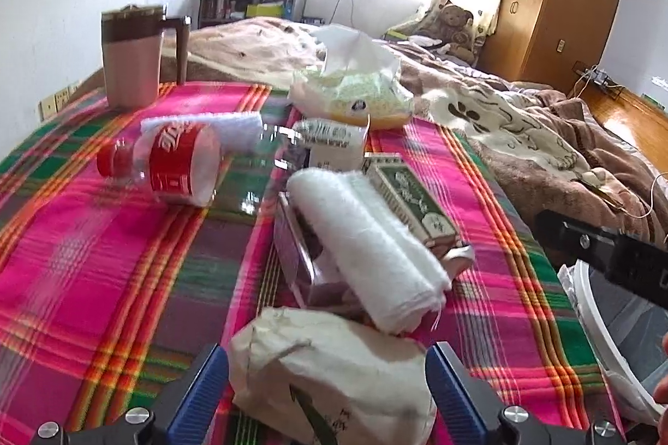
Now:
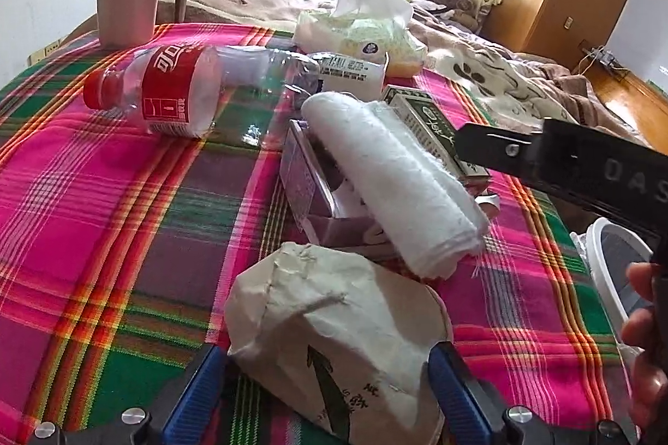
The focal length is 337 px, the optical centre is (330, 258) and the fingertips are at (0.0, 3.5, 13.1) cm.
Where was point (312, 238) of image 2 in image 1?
[299, 299]
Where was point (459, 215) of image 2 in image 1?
[417, 278]
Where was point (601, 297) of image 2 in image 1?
[587, 329]
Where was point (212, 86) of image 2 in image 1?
[211, 160]
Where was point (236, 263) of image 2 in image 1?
[237, 322]
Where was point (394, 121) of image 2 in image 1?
[369, 191]
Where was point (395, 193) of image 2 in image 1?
[363, 262]
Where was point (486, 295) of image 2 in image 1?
[462, 339]
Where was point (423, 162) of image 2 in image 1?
[389, 231]
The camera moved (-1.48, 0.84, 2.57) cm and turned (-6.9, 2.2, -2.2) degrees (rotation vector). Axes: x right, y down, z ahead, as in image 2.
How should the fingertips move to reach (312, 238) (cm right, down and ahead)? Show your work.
Match in image 1: (299, 299)
Lens distortion: small
Without the rotation = (299, 299) rotated by (6.9, -2.2, 2.2) degrees = (285, 257)
Parallax in x = 285 − 312 = -27 px
Pixels from centre = 285 − 330 = -45 px
Depth = (focal length × move right − pixels from centre × move ahead) / parallax = (337 × (-1.48) − (-45) × 2.57) / (-27) = (-498.76 − (-115.65)) / (-27) = -383.11 / (-27) = 14.2 cm
Right of the camera = (x − centre x) × depth / focal length = (312 − 330) × 14.2 / 337 = -0.8 cm
Down from the camera = (y − centre y) × depth / focal length = (238 − 258) × 14.2 / 337 = -0.8 cm
Offset = (right, down, depth) − fingertips = (-0.8, -0.8, 14.2) − (0.0, 3.5, 13.1) = (-0.8, -4.3, 1.1) cm
If I closed now, would that point be between the fingertips? no
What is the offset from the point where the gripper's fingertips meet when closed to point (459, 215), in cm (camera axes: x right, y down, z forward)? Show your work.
Match in image 1: (417, 278)
Lens distortion: too large to triangulate
Estimated depth ≈ 11.4 cm
Right of the camera ≈ 4.7 cm
Down from the camera ≈ -1.6 cm
Offset = (right, down, depth) − fingertips = (4.7, -1.6, 11.4) − (0.0, 3.5, 13.1) = (4.7, -5.1, -1.7) cm
If I closed now, would that point be between the fingertips? no
